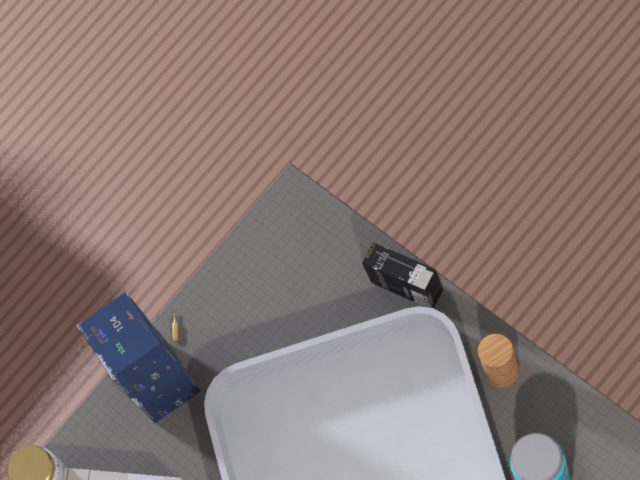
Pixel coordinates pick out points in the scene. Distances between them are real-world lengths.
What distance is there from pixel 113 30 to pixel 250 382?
4.601ft

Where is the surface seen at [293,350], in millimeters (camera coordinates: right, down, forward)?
(-31, 131, 2363)

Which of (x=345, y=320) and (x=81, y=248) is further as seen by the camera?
(x=81, y=248)

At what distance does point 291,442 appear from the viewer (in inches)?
93.66

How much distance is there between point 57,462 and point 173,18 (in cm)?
148.2

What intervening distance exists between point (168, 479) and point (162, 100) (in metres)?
1.393

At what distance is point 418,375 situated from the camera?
2380 millimetres

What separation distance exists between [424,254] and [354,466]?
1.083 meters

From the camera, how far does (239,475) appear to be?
7.796 ft

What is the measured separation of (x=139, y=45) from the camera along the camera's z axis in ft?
11.962

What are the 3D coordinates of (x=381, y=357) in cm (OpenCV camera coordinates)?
(7.4, 14.1, 239.6)

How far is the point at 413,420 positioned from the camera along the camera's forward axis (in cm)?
236.1

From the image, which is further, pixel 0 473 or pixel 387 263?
pixel 0 473

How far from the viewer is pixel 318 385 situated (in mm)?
2398

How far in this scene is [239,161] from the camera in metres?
3.526

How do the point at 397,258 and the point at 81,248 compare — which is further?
the point at 81,248

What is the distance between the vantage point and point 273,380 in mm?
2411
